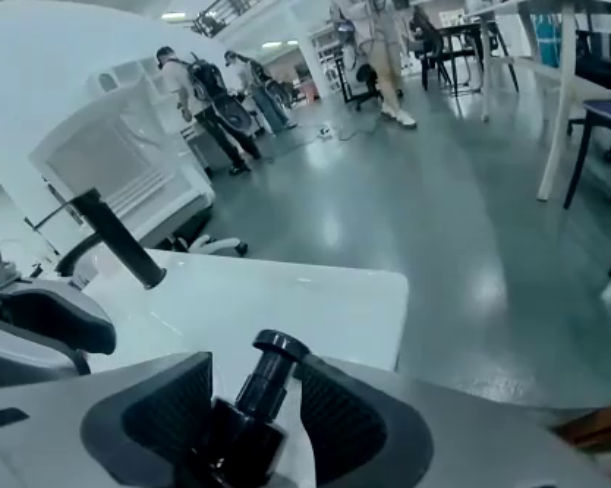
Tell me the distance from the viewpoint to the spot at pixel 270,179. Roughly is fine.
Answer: about 190 centimetres
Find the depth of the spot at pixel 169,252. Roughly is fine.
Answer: about 36 centimetres
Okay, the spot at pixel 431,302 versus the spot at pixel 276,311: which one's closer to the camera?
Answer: the spot at pixel 276,311
